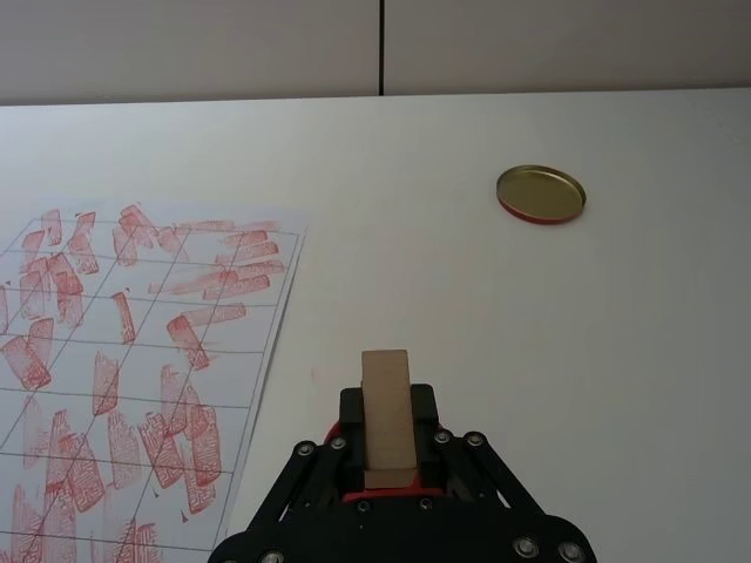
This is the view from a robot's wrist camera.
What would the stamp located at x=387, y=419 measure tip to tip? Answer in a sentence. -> I'd guess 0.047 m.
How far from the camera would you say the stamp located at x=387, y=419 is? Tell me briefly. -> 0.159 m from the camera.
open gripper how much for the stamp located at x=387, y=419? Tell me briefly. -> 0.017 m or so.
